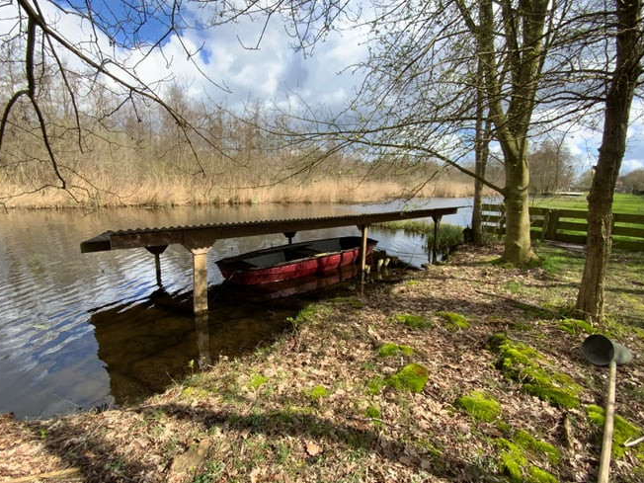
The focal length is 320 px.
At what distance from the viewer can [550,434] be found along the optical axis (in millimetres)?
2766

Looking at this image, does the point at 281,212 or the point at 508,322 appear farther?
the point at 281,212

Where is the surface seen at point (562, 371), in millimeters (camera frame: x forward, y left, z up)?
(3637, -2693, -1465)

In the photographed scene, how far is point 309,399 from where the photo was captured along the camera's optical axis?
330 cm

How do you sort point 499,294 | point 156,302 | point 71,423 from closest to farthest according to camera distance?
1. point 71,423
2. point 499,294
3. point 156,302

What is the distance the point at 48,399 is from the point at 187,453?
11.3 feet

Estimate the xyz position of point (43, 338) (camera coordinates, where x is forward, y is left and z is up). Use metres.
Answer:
(5.96, 5.43, -1.89)

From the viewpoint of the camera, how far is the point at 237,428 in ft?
9.27

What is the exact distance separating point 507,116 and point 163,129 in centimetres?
2010

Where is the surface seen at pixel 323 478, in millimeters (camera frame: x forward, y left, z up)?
(2302, -7, -1730)

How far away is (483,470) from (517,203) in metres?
7.63

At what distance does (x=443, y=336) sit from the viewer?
186 inches

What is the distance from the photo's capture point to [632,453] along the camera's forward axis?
2556 mm

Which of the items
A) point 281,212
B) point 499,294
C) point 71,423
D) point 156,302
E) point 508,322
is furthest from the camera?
point 281,212

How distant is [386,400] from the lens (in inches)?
127

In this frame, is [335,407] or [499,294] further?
[499,294]

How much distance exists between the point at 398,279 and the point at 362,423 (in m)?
7.91

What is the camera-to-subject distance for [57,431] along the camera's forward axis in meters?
2.92

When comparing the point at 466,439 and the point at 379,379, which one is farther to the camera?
the point at 379,379

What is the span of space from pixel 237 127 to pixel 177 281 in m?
6.86

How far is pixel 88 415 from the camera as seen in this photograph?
3284 millimetres

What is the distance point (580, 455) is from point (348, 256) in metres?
9.21

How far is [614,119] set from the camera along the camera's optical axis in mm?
4081
